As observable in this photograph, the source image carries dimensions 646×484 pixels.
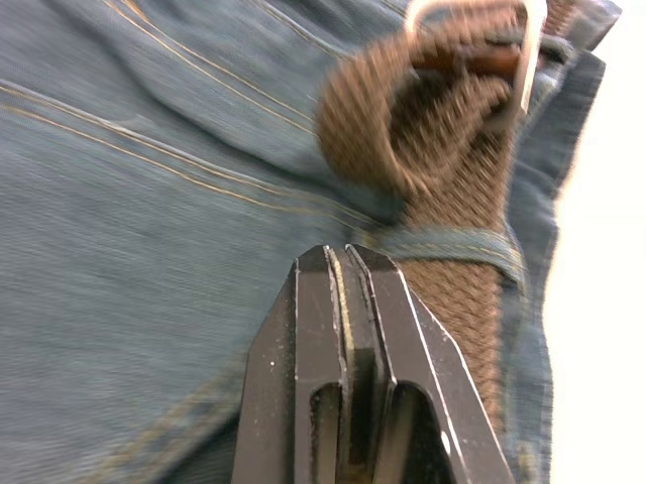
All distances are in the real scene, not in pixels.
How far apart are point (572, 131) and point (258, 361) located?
0.214 meters

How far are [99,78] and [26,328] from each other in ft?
0.263

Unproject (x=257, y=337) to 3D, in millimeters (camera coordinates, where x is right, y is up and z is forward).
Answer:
(-10, -16, 64)

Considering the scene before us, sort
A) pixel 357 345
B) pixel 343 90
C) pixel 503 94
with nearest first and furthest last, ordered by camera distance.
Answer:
pixel 357 345, pixel 343 90, pixel 503 94

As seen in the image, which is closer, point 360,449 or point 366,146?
point 360,449

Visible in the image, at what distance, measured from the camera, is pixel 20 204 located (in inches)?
4.08

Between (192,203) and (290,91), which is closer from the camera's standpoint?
(192,203)

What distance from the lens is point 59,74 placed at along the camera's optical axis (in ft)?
0.398

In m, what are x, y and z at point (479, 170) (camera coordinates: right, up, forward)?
(0.046, 0.020, 0.114)

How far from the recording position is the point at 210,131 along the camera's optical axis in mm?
133

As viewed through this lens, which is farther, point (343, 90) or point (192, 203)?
point (192, 203)

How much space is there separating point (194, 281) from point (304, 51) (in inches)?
4.46

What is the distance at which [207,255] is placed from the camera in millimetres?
115

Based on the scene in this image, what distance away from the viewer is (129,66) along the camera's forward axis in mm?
131

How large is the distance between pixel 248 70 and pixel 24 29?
0.071 m

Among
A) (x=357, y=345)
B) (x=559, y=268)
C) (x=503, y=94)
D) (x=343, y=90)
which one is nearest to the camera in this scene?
(x=357, y=345)

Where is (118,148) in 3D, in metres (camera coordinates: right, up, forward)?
(-0.061, 0.028, 0.119)

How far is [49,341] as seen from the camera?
3.71 inches

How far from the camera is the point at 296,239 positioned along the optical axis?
12.6 centimetres

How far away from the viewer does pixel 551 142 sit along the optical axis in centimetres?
19.8

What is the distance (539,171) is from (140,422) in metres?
0.195

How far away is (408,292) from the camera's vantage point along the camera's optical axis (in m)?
0.069
